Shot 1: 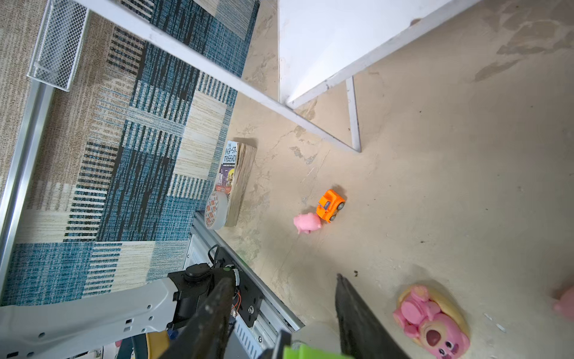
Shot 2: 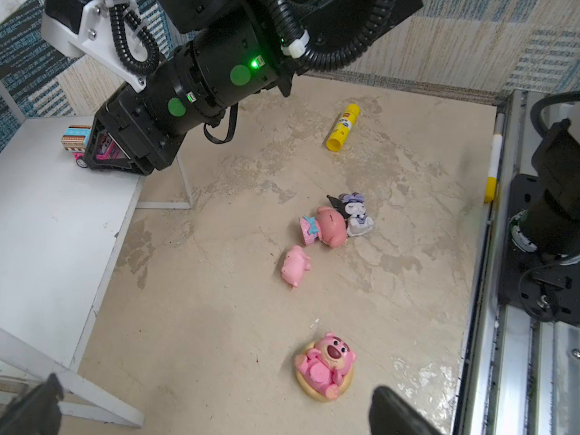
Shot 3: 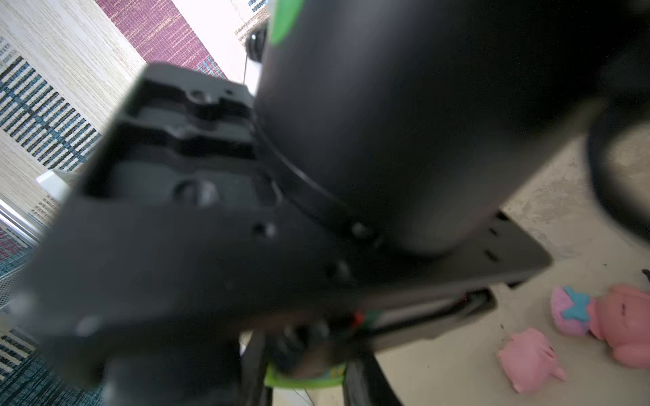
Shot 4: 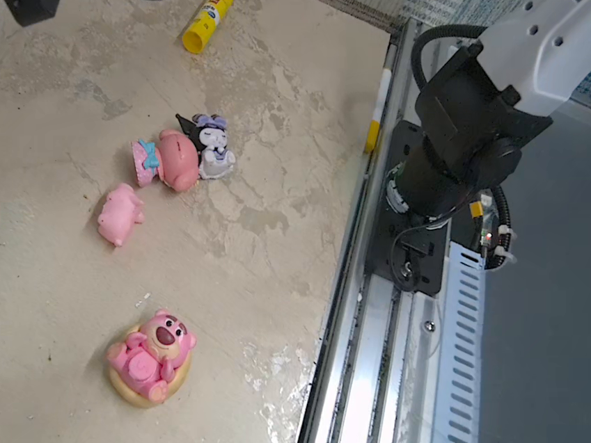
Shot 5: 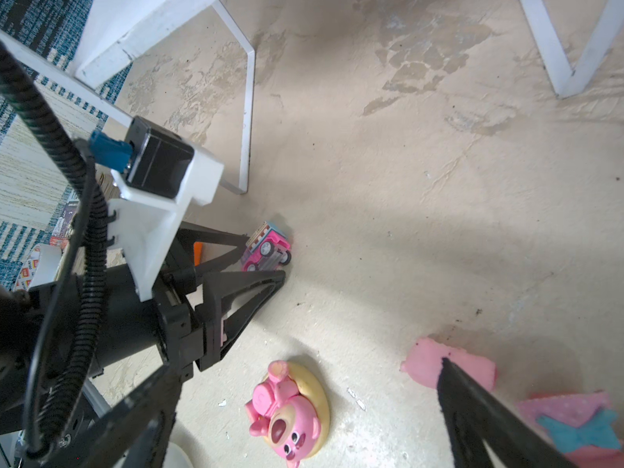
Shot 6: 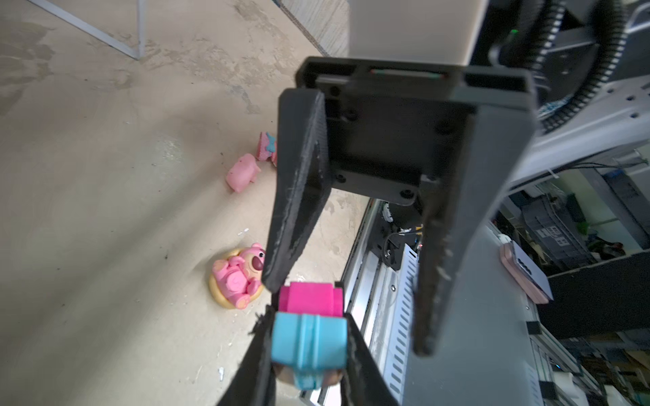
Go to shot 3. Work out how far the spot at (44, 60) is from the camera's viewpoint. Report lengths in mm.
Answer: It's roughly 458 millimeters from the lens.
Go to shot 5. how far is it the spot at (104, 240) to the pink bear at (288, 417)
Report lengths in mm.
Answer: Best guess: 150 millimeters.
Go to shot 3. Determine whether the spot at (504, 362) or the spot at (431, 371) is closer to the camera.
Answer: The spot at (504, 362), by the look of it.
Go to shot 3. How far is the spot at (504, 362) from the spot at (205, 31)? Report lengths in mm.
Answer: Around 699 millimeters, point to point.
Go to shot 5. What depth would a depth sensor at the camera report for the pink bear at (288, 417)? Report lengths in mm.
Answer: About 174 millimeters.
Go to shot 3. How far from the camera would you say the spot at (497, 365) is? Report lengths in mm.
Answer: The spot at (497, 365) sits about 216 millimeters away.
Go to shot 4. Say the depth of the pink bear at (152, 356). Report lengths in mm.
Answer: 298 millimeters from the camera.
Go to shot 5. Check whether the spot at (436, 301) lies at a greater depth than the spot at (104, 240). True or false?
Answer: True
